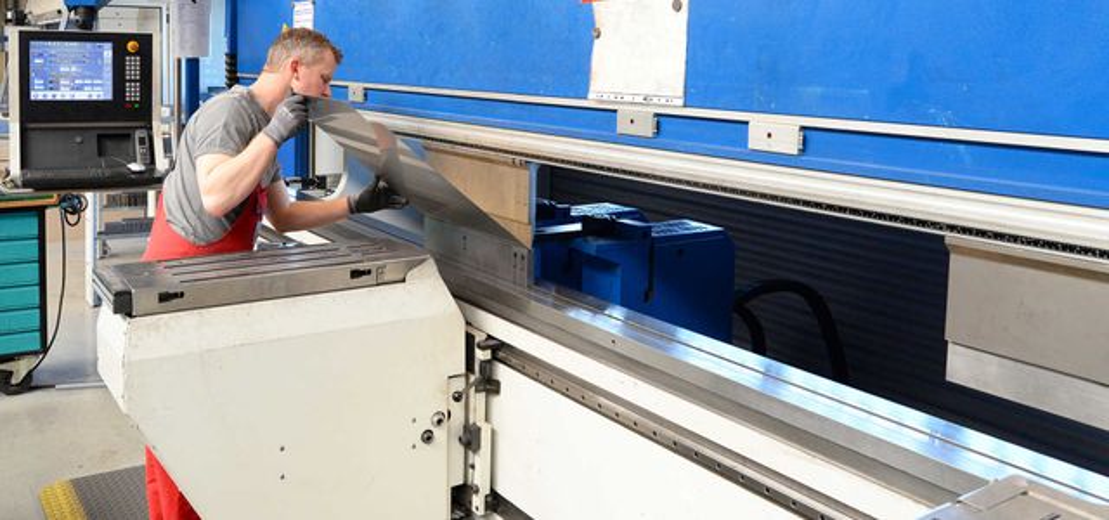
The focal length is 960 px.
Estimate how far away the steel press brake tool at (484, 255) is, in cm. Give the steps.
Edge pixels: (423, 233), (532, 269)
Actual size across the line of sight ≈ 26.5 cm
Apparent size = √((532 − 423)² + (269 − 233)²) = 115 px
Distance from the camera = focal length × actual size ÷ apparent size = 960 × 26.5 ÷ 115 = 221.2 cm
